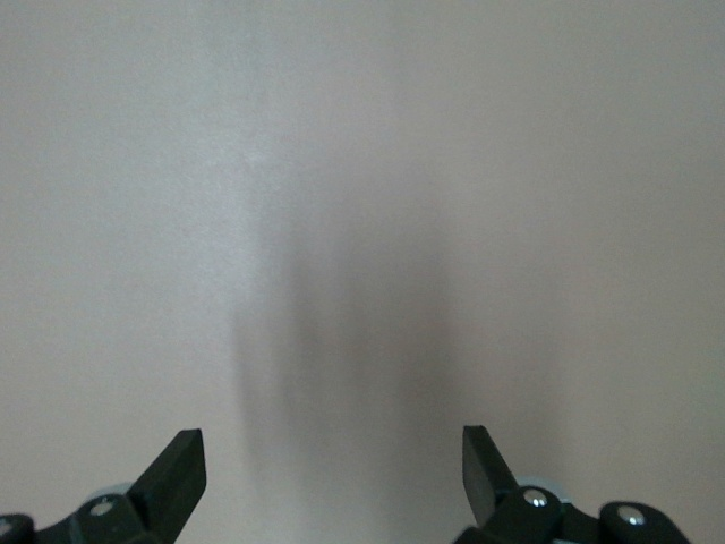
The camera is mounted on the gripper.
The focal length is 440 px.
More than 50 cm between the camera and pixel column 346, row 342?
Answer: no
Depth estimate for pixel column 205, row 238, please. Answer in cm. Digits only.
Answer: 30.5
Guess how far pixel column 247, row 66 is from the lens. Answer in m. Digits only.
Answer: 0.301
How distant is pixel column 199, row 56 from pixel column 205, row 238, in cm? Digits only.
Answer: 12.4
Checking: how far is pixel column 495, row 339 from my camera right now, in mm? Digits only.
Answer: 341
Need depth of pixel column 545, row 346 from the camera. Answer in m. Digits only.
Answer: 0.348
